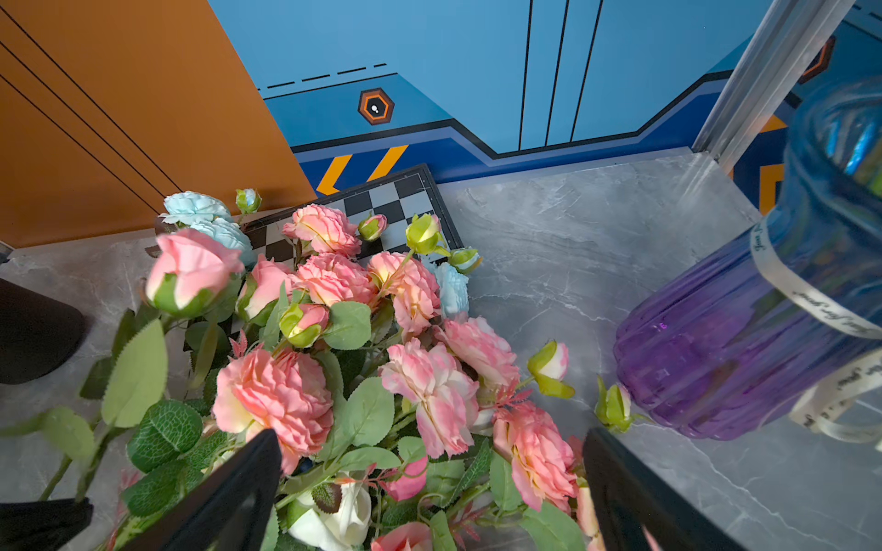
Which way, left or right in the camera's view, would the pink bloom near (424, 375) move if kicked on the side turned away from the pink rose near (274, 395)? left
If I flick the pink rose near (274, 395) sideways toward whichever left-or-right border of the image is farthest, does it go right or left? right
